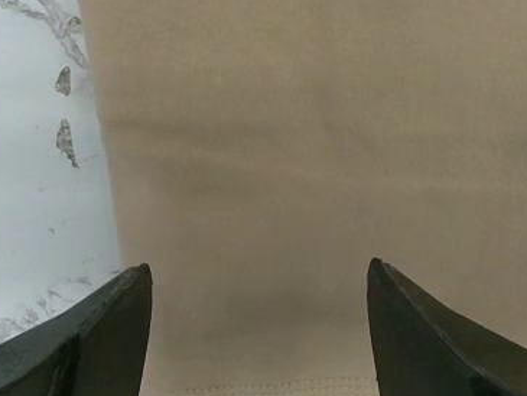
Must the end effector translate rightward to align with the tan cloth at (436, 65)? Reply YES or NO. YES
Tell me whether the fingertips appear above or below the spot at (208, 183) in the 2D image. below
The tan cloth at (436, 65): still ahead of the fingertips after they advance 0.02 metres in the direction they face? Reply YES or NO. YES
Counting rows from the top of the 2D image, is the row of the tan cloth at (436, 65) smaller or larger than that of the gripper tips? smaller
